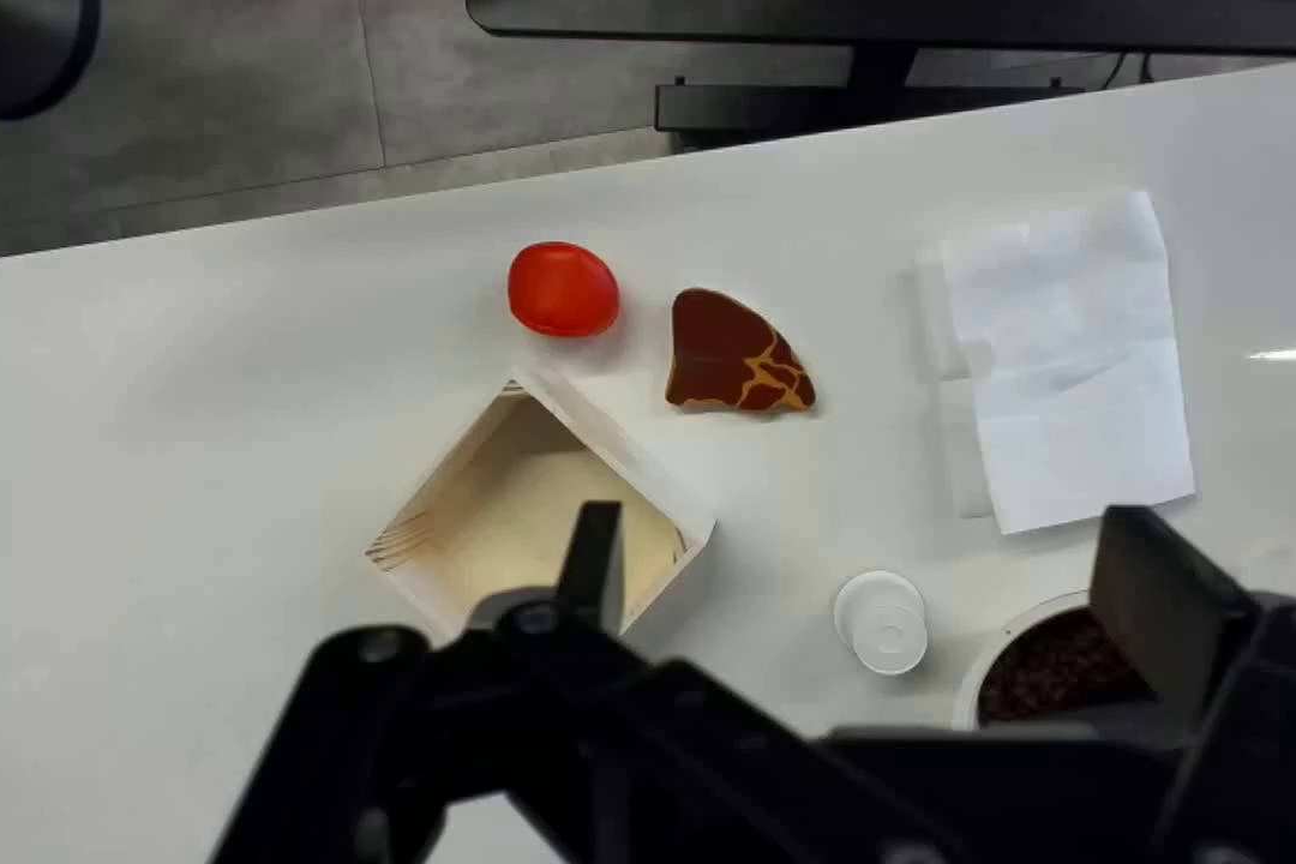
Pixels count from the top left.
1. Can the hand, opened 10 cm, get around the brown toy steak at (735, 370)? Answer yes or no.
yes
